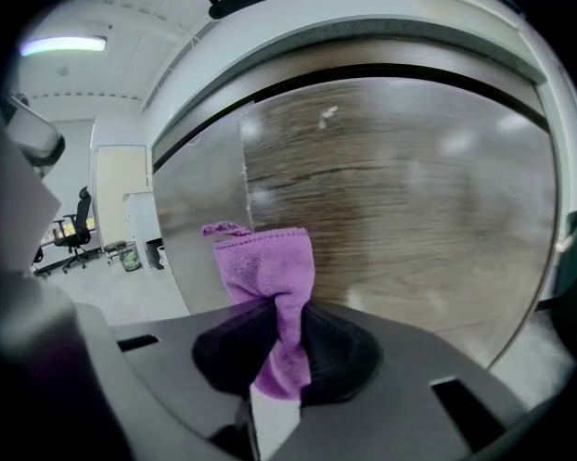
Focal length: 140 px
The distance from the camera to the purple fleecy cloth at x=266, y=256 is 3.8 in.
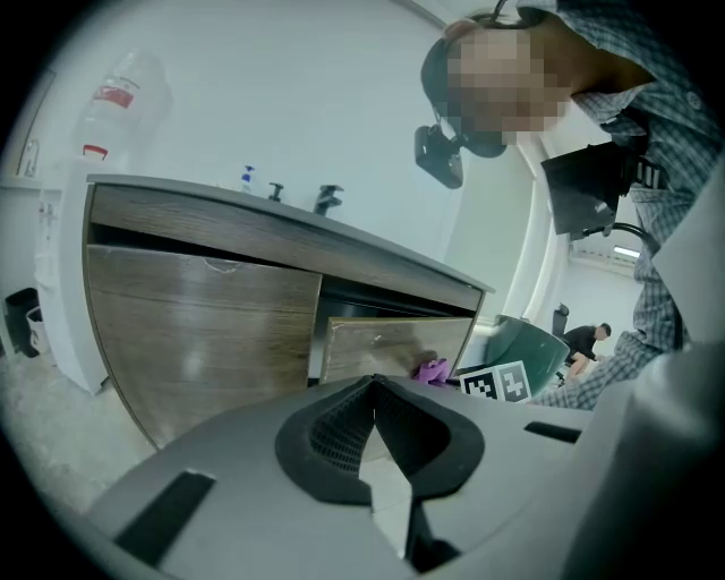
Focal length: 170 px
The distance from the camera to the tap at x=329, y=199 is 19.0 in.
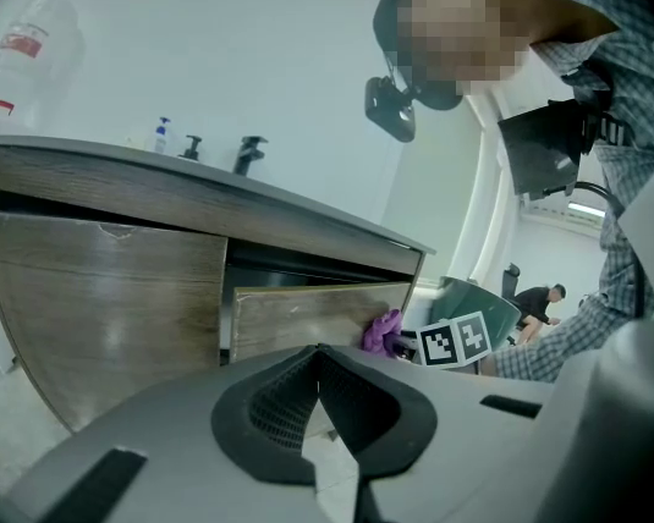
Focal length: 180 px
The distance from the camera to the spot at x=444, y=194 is 52.5 in.
